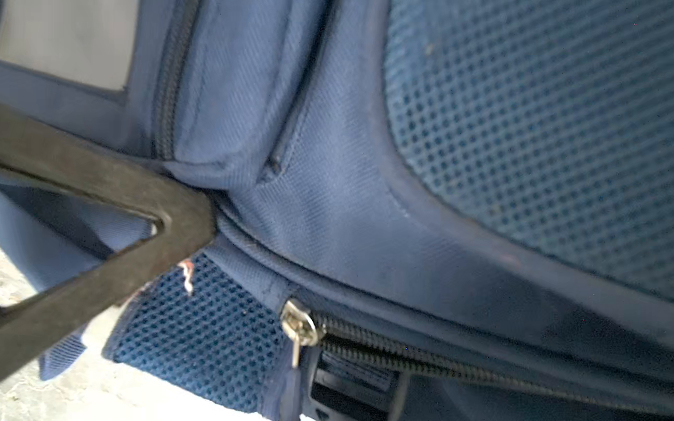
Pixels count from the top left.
Of pixel column 176, row 394 and pixel column 578, row 112, the one nearer the lens is pixel column 578, row 112.
Taking depth into account, pixel column 78, row 412 and pixel column 325, row 176 are 21.1 centimetres apart.
In this image, the depth of pixel column 166, row 23 is roughly 9.9 centimetres.
Of pixel column 325, row 176 and pixel column 78, row 412, the one nearer the lens is pixel column 325, row 176.
